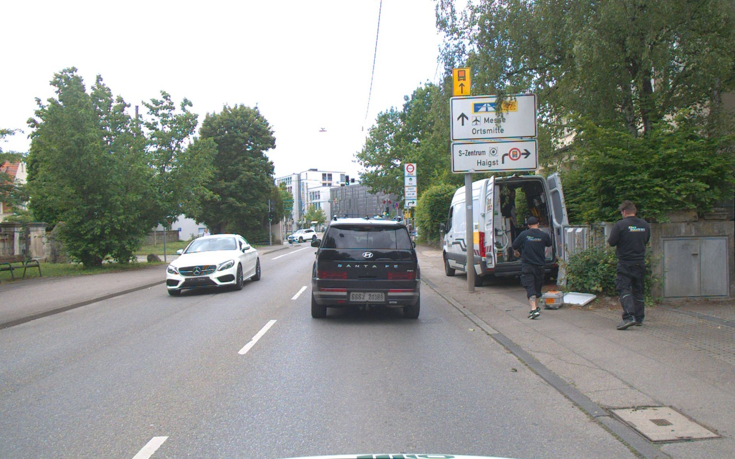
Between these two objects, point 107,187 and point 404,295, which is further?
point 107,187

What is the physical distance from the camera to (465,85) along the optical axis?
1462 cm

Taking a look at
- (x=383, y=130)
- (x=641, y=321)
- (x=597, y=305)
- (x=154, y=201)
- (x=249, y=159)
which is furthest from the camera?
(x=383, y=130)

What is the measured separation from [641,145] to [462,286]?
582 centimetres

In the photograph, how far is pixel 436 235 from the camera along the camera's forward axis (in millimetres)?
42486

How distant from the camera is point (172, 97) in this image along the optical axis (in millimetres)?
25870

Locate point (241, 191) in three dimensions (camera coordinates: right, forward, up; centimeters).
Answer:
(-1060, 4949, 259)

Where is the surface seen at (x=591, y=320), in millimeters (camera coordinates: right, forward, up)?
(3435, 9755, -1421)

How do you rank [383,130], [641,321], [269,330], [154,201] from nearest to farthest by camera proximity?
[641,321] → [269,330] → [154,201] → [383,130]

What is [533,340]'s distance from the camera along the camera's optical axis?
8.32 meters

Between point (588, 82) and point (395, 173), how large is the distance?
35.4 meters

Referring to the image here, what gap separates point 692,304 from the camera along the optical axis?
1098 centimetres

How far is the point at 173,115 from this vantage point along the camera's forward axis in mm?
26703

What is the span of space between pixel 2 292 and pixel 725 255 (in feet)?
55.8

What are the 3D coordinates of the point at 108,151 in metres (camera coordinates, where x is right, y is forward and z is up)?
(-10.16, 23.71, 2.73)

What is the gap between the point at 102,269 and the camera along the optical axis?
24481 mm

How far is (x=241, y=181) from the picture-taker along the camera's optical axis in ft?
163

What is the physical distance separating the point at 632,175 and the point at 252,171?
41262 millimetres

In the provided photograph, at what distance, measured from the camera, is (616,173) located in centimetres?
1201

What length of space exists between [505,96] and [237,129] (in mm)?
36449

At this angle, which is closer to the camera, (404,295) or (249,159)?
(404,295)

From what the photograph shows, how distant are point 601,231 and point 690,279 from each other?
1.94 meters

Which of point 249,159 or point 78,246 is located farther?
point 249,159
